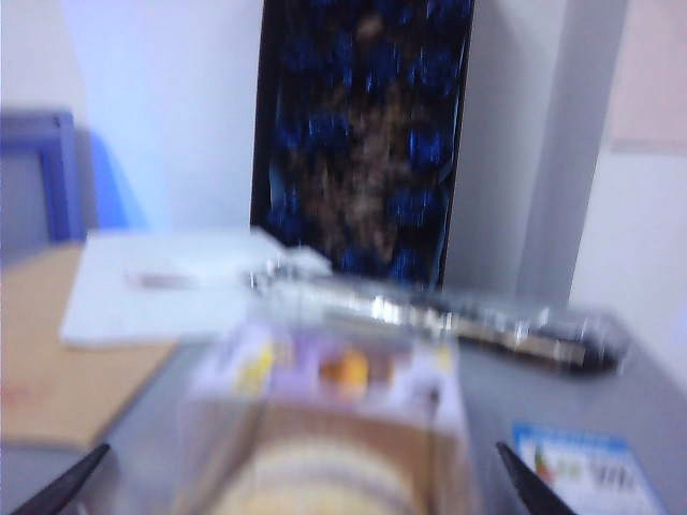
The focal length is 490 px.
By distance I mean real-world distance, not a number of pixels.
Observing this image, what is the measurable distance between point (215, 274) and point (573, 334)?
23.3 centimetres

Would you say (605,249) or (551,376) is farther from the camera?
(605,249)

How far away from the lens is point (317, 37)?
0.53m

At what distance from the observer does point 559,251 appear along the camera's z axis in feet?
1.62

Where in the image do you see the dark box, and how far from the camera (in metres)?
(364,140), 0.528 metres

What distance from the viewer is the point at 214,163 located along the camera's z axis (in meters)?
0.65

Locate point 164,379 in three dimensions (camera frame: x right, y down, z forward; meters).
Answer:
(-0.082, 0.055, 0.218)

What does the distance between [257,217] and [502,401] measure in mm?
358

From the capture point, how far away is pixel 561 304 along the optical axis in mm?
470

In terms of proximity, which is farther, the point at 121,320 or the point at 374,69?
the point at 374,69

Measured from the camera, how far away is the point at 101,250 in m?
0.38

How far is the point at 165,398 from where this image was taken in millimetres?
204

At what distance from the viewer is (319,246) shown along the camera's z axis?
20.65 inches

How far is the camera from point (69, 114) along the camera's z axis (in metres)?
0.62

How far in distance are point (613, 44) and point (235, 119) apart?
0.43 m

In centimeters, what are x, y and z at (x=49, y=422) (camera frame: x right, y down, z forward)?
(-11.2, 6.2, 18.3)

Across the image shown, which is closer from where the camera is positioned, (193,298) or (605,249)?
(193,298)

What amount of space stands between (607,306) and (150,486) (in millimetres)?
423
